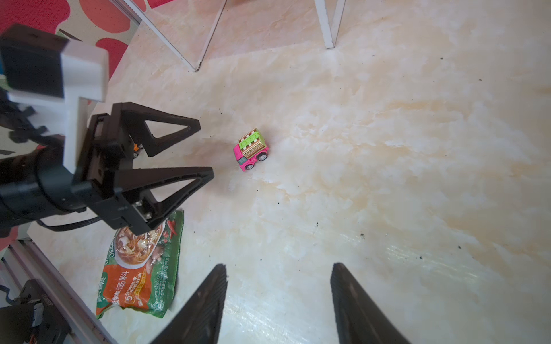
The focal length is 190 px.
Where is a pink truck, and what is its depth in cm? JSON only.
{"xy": [251, 148], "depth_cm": 24.1}
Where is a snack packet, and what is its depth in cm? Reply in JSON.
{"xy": [140, 268], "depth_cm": 27.3}
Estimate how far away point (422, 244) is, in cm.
16.7
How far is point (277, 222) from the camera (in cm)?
22.8
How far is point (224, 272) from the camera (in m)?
0.092
